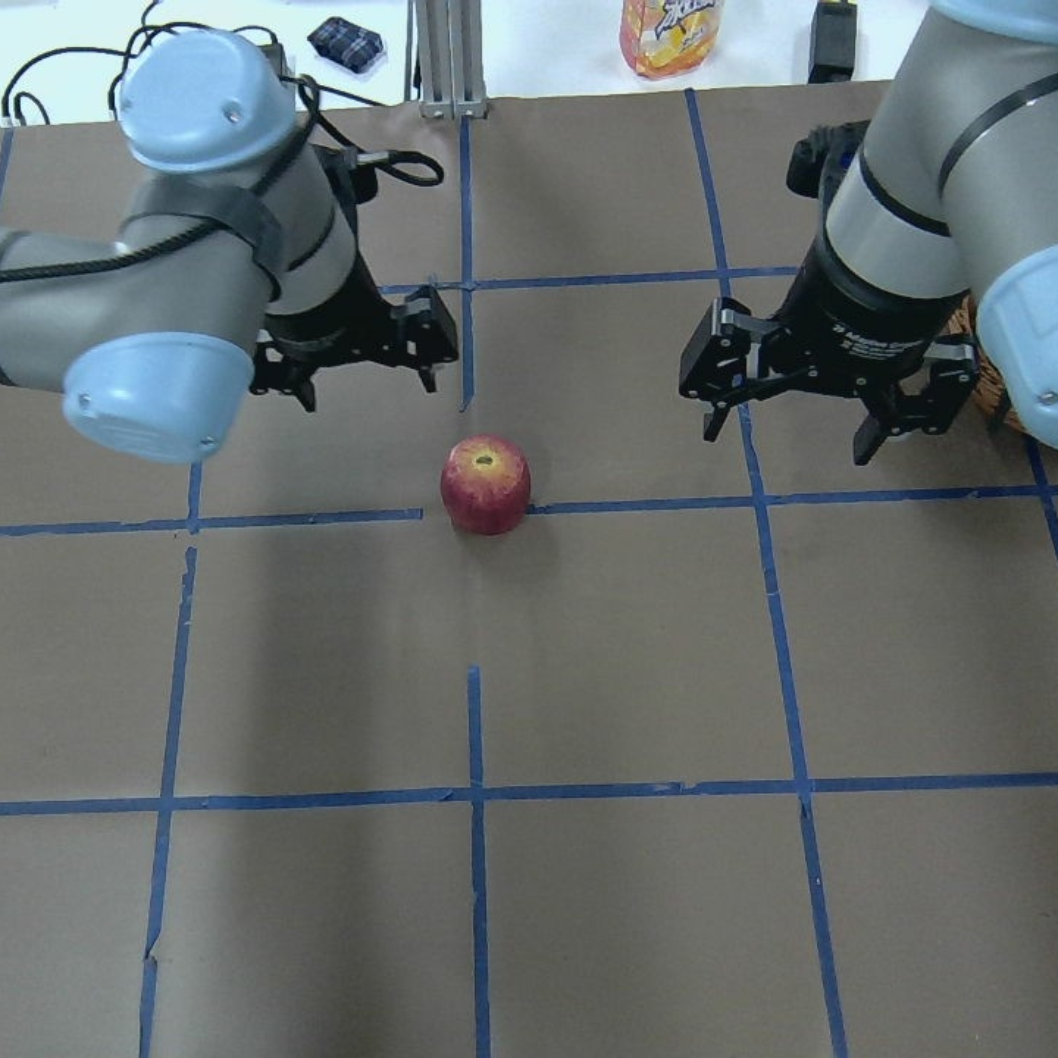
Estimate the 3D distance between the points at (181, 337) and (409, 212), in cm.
63.0
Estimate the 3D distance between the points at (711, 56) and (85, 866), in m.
1.061
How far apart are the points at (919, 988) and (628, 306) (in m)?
0.601
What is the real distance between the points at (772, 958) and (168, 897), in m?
0.441
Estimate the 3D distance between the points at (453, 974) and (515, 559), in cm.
32.6
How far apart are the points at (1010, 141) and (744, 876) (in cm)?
56.0
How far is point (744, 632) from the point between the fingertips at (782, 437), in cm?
24.4
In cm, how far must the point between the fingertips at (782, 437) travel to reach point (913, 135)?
25.2
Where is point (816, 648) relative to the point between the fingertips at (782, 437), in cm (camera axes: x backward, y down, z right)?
-19.2, 15.3, 9.0
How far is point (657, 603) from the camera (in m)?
0.841
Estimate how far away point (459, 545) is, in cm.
87.1
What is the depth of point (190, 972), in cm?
74.3
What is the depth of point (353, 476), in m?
0.906
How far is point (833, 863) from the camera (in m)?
0.750
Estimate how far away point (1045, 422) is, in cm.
33.5
